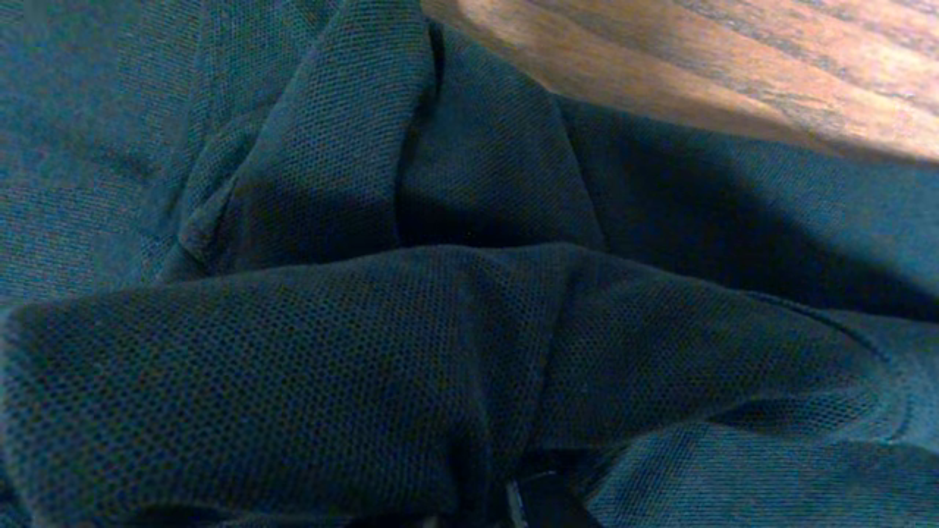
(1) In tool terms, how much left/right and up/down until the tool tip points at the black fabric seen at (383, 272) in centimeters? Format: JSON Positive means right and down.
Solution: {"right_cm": -1.3, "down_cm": -3.8}
